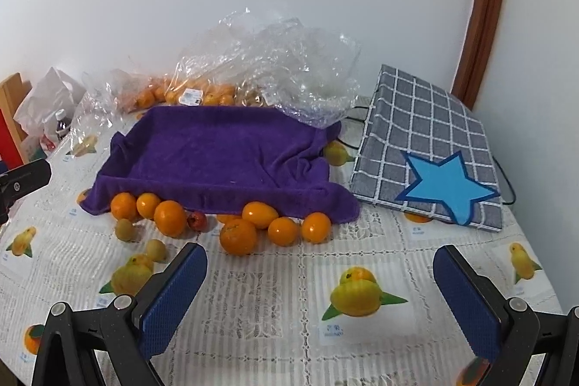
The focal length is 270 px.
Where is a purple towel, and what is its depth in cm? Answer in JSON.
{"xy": [212, 160], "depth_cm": 38.5}
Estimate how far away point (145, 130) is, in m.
0.41
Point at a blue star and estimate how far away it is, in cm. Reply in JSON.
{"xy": [446, 184], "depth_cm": 36.9}
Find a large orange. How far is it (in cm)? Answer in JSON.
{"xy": [168, 217], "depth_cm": 25.9}
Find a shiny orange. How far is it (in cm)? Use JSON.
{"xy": [315, 227], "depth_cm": 29.0}
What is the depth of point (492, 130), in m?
0.54
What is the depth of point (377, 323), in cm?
22.6
